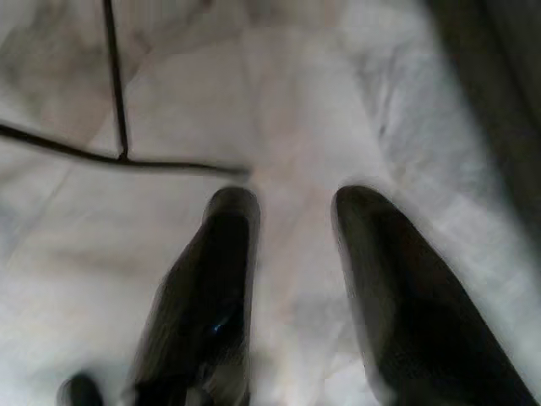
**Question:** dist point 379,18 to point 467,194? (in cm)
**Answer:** 47.6 cm

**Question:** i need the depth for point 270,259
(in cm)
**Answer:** 67.8 cm

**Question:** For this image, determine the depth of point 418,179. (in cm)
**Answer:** 71.9 cm

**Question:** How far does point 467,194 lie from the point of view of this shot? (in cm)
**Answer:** 72.6 cm

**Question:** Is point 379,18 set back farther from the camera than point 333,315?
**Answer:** yes

